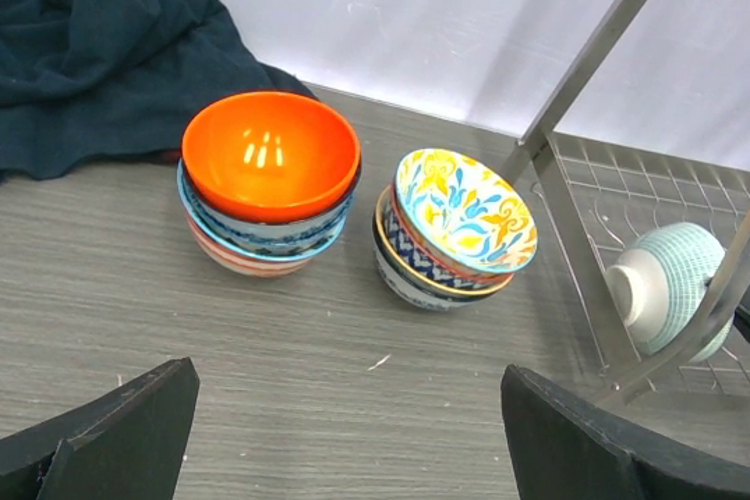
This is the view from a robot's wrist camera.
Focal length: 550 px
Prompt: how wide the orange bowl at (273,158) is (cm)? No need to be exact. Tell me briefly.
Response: I'd estimate 11 centimetres.

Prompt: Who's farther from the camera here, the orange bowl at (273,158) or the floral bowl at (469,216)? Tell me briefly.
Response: The floral bowl is further.

